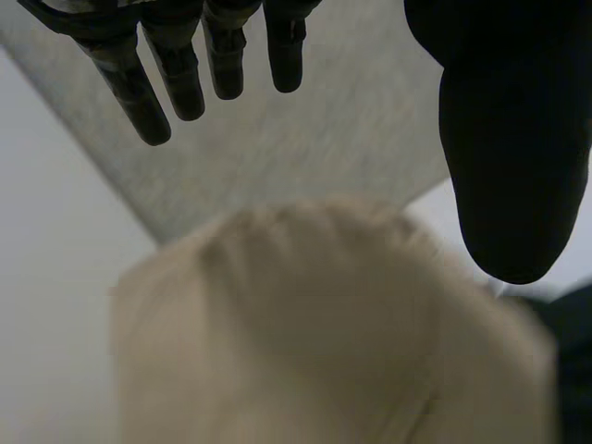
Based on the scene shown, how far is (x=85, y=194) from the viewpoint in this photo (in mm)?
515

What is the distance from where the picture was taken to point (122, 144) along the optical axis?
0.575 m

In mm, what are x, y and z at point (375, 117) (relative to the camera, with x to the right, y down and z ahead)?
(126, -173, 586)

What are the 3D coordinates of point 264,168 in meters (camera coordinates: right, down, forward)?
(-0.054, -0.092, 0.593)

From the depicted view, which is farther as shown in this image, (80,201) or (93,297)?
(80,201)

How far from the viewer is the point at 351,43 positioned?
0.562m

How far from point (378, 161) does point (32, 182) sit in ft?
1.614

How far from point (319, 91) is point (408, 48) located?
0.506 ft

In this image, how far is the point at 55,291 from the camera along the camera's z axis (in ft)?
1.245

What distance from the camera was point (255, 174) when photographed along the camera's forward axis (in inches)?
23.40

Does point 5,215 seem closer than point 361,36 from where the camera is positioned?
Yes

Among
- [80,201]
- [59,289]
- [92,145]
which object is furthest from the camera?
[92,145]

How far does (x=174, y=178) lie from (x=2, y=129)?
22.4 cm

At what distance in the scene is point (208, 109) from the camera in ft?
1.870

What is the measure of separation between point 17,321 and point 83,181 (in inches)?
10.17

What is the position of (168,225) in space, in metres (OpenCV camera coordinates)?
(-0.213, 0.000, 0.604)

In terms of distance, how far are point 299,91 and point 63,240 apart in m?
0.391

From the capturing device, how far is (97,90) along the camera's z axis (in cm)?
55.7

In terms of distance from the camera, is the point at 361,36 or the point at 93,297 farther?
the point at 361,36

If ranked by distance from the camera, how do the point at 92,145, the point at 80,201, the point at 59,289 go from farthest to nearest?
the point at 92,145, the point at 80,201, the point at 59,289

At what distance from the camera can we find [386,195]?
61.1 cm

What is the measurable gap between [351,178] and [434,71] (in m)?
0.213

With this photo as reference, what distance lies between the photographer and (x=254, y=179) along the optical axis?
596 mm
